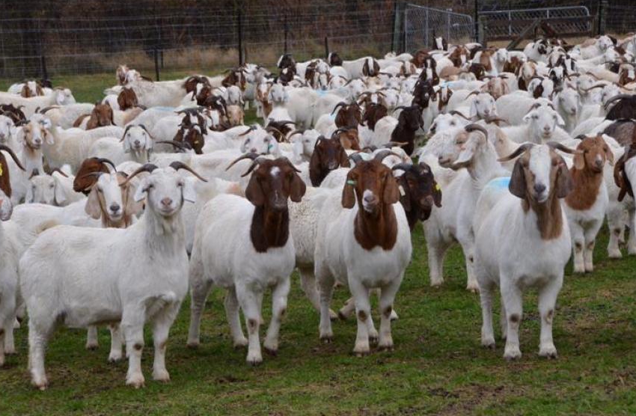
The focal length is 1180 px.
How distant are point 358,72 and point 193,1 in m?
13.5

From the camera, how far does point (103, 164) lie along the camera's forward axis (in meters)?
11.9

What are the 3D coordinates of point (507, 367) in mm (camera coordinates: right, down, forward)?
(1287, 1084, 8000)

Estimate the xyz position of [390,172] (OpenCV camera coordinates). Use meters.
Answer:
(0.54, -0.26, 8.79)

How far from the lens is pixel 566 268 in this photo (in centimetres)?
1173

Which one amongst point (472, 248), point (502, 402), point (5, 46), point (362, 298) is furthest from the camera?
point (5, 46)

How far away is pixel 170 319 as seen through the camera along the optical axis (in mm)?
8414

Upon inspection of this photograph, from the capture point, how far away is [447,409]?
712 cm

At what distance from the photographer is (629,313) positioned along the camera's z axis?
9620mm

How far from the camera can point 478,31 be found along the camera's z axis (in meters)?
35.5

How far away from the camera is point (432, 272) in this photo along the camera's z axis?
38.0 feet

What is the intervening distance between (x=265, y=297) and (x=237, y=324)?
2.21 meters

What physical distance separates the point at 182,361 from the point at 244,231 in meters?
1.15

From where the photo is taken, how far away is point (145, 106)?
2366cm

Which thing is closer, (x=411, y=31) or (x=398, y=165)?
(x=398, y=165)

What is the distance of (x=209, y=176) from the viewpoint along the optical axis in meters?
13.5

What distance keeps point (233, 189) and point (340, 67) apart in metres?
17.8

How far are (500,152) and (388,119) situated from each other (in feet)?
21.0

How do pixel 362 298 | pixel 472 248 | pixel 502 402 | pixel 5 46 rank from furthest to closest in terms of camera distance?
pixel 5 46
pixel 472 248
pixel 362 298
pixel 502 402

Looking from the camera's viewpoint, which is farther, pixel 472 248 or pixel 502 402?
pixel 472 248

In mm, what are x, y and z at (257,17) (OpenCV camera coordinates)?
(-1955, -6180, 38406)

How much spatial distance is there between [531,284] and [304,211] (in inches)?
107

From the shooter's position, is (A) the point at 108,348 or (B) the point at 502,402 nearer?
(B) the point at 502,402
